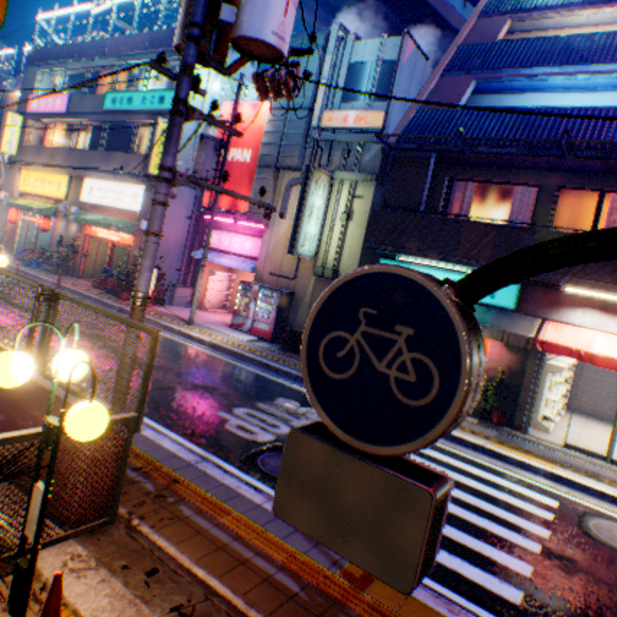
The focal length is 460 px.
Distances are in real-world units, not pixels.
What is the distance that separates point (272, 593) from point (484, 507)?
15.8 ft

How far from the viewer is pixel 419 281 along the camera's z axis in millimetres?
1282

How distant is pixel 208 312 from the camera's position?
22855 millimetres

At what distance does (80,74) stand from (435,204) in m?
24.3

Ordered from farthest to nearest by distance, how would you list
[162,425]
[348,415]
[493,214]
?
[493,214] → [162,425] → [348,415]

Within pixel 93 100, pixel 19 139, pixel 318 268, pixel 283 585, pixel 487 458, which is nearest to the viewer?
pixel 283 585

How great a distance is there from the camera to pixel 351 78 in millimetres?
17981

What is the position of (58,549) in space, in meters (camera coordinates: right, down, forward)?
(-2.31, 2.24, 4.62)

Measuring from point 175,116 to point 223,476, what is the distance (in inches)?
204

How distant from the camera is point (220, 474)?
23.4 ft

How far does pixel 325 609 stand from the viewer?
15.7ft

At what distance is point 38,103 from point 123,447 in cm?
3046

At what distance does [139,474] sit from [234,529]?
5.66 feet

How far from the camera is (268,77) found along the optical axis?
7.47 meters

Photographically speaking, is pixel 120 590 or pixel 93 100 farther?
pixel 93 100

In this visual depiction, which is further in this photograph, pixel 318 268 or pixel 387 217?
pixel 318 268

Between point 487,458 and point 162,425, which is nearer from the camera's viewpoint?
point 162,425

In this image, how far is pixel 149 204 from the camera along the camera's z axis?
72.0 feet

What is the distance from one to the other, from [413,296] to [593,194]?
13340mm

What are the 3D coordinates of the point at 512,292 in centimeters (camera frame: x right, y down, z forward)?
(563, -45, 1235)

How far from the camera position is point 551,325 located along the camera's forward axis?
11.7 meters

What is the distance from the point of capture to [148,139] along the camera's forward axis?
23.3m

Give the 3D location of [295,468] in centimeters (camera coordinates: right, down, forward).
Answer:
(-4, 50, 150)
